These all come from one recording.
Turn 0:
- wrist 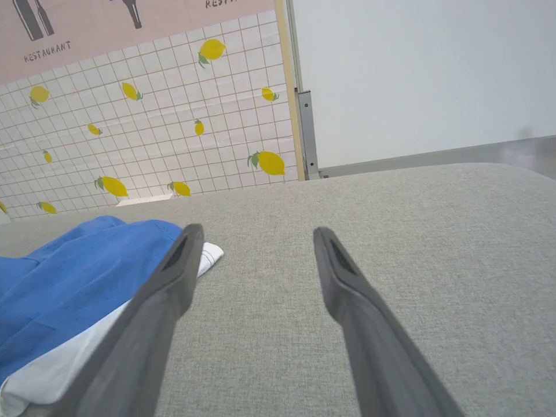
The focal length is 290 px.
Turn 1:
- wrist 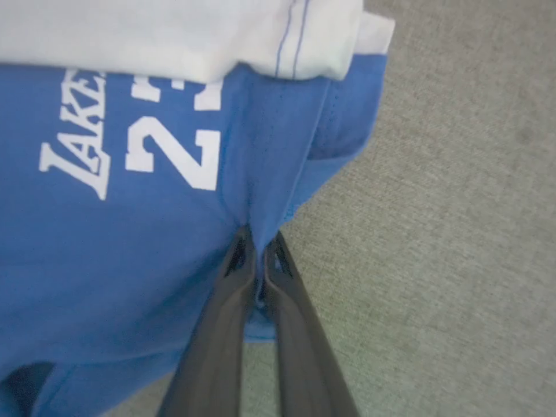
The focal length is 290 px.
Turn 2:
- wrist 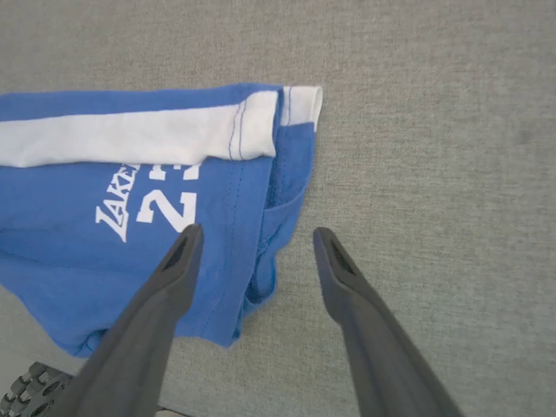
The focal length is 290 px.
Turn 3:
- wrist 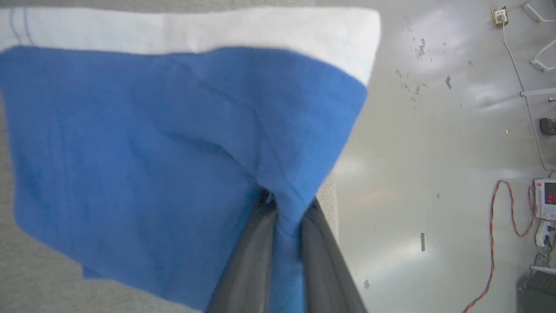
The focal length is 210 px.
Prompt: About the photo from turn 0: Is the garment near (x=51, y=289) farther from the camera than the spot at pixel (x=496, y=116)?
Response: No.

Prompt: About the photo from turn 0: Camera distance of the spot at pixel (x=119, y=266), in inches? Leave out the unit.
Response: 8.9

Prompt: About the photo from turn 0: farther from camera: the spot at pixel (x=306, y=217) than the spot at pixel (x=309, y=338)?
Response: Yes.

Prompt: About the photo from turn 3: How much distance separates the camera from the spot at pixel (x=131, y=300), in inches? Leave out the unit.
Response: 5.0

